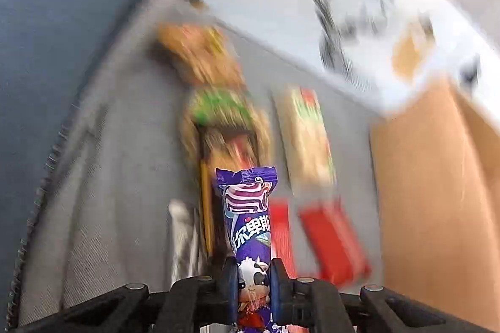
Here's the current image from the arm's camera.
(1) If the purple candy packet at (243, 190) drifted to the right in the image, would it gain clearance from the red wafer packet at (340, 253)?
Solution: No
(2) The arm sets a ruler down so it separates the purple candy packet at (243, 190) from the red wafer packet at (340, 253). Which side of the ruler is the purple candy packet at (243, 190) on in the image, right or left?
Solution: Left
